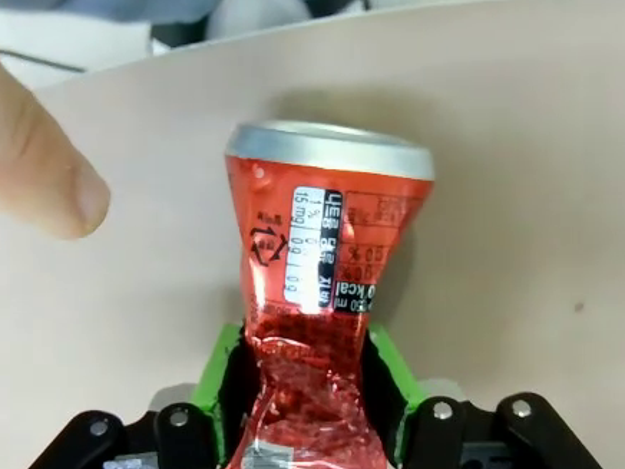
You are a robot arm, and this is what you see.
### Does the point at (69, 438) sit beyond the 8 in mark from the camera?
No.

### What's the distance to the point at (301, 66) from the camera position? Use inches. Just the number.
6

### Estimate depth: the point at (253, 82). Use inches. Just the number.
6

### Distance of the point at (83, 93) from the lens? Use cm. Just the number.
15

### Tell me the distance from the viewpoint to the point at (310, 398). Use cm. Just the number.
12

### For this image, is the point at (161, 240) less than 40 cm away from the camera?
Yes.

